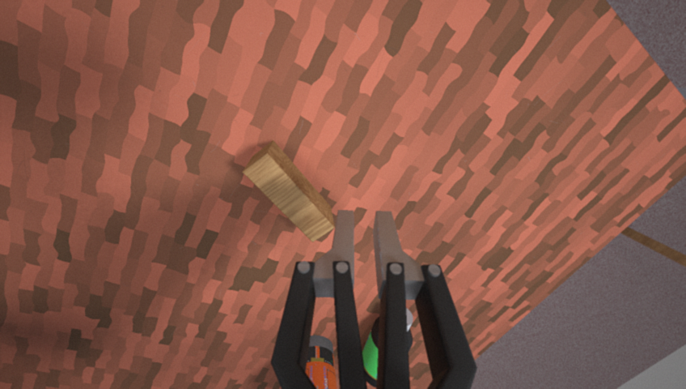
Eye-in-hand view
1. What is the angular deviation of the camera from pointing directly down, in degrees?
28
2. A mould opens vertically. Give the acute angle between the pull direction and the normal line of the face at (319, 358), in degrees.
90
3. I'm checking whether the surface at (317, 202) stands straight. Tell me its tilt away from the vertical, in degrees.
1
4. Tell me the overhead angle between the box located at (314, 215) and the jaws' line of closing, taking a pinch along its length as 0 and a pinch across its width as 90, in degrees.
54
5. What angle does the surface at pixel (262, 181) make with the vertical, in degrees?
90
